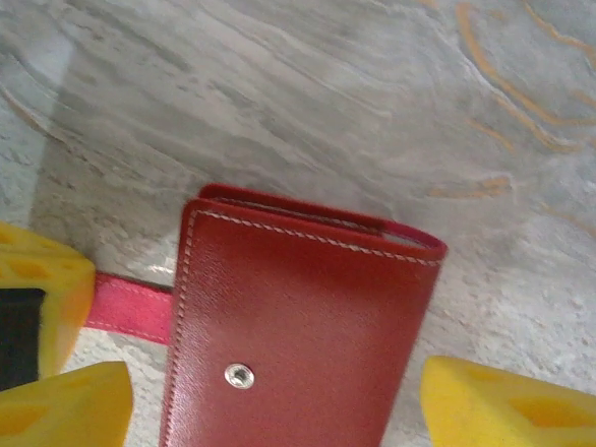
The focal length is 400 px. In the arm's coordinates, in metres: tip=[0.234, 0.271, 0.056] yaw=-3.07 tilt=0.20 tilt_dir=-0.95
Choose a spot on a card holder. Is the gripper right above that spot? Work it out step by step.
Card holder: at (301, 298)
Going straight down, the gripper lands at: (284, 326)
Offset right in the image ≈ 0.005 m
Offset up in the image ≈ 0.010 m
Image right, in the arm's axes = (cos(yaw), sin(yaw)) = (cos(-3.07), sin(-3.07)) = (-0.997, -0.072)
Image up, in the arm's axes = (-sin(yaw), cos(yaw)) = (0.072, -0.997)
Move = offset right × image right + offset up × image up = 0.005 × (-0.997, -0.072) + 0.010 × (0.072, -0.997) = (-0.004, -0.010) m
New position = tip + move = (0.234, 0.271) + (-0.004, -0.010) = (0.230, 0.261) m
Distance to move = √((-0.004)² + (-0.010)²) = 0.011 m
Lined up (within 0.02 m)? 0.011 < 0.02, so yes
